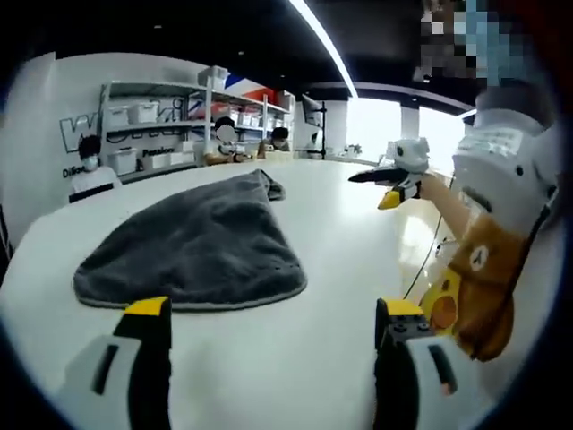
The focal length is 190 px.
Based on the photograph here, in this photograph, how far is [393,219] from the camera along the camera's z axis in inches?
15.48

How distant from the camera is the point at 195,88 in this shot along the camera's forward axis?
6.504 ft

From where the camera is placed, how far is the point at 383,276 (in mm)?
208

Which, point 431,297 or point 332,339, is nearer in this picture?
point 332,339

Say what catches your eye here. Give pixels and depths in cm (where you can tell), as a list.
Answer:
- dark grey towel (192, 243): 26.0 cm
- white table (330, 250): 27.2 cm
- white sleeve (500, 170)

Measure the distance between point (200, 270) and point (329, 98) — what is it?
21.316 ft

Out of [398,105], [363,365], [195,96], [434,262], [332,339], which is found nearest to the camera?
[363,365]

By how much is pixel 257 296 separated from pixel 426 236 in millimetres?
2793

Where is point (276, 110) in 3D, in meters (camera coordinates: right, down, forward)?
(-0.139, -2.623, 4.228)

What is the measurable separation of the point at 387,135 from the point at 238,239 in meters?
6.228

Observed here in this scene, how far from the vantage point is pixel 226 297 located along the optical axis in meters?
0.170

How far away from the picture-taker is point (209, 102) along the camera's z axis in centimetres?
223.3

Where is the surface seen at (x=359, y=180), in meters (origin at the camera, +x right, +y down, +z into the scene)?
(0.190, -0.085, 0.430)

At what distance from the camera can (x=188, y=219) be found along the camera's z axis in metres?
0.301

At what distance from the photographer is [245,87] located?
11.754ft

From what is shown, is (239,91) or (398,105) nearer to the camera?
(239,91)

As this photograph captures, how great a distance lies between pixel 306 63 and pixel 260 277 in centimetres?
482.4

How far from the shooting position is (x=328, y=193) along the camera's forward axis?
0.604m
